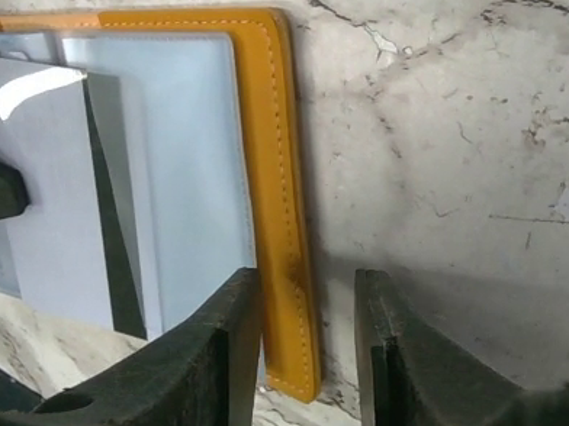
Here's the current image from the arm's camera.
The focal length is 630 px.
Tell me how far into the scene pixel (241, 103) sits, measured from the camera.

Somewhere near 14.7 centimetres.

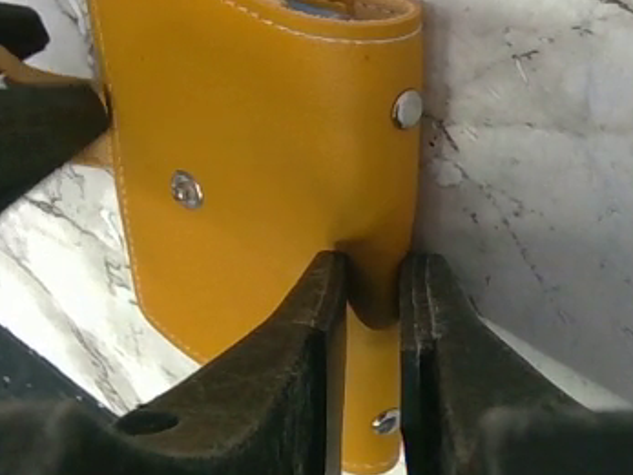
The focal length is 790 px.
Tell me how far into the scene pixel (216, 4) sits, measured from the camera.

Somewhere near 13.3 centimetres.

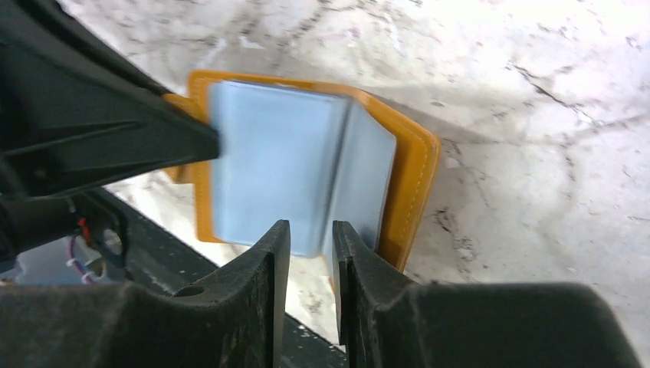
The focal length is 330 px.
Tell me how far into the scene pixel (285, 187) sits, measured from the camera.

Somewhere near 17.5 centimetres.

